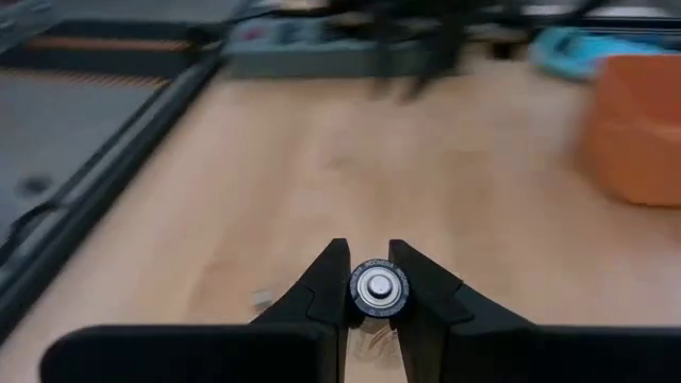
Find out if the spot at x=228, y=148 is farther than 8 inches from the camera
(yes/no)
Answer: yes
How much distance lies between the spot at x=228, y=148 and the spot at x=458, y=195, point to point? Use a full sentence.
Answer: Going straight from the spot at x=228, y=148 to the spot at x=458, y=195 covers 9.5 inches.
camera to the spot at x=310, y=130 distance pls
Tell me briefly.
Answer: The spot at x=310, y=130 is at a depth of 15.4 inches.
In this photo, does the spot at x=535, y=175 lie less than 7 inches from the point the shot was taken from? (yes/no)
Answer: no
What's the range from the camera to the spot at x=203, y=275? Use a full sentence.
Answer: The z-distance from the camera to the spot at x=203, y=275 is 10.4 inches.
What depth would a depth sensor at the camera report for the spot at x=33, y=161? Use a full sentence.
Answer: The picture puts the spot at x=33, y=161 at a depth of 65.4 inches.
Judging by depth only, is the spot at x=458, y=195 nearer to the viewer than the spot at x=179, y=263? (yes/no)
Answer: no
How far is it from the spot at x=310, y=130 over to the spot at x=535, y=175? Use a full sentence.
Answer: A string stretched from the spot at x=310, y=130 to the spot at x=535, y=175 would measure 9.4 inches.
